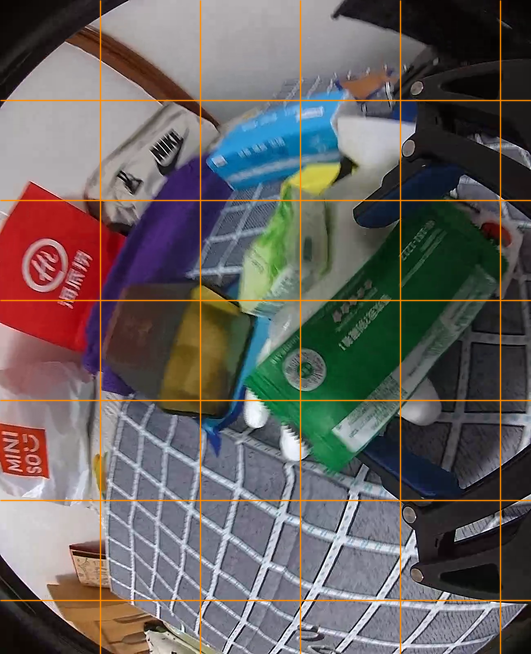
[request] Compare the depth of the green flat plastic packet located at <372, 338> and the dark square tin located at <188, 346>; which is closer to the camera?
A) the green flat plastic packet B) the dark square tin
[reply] A) the green flat plastic packet
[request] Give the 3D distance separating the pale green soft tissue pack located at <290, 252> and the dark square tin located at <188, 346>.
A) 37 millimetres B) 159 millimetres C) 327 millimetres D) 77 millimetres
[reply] D) 77 millimetres
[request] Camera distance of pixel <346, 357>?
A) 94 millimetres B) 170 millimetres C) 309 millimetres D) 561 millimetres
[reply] A) 94 millimetres
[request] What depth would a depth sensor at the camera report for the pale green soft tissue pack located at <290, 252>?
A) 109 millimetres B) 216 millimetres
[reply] A) 109 millimetres
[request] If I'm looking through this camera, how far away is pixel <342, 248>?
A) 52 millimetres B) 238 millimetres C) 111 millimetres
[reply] C) 111 millimetres
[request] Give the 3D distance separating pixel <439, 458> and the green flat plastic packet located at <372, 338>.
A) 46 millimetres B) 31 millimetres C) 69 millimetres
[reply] C) 69 millimetres
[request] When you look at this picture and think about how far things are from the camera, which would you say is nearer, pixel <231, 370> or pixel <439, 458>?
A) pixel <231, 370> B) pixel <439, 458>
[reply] B) pixel <439, 458>
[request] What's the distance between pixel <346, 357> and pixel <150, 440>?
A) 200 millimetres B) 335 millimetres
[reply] A) 200 millimetres
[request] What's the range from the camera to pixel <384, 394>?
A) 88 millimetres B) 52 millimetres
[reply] A) 88 millimetres
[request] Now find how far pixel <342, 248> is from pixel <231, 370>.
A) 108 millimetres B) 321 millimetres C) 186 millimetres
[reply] A) 108 millimetres
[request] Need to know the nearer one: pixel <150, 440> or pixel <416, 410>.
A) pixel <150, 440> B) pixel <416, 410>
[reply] B) pixel <416, 410>
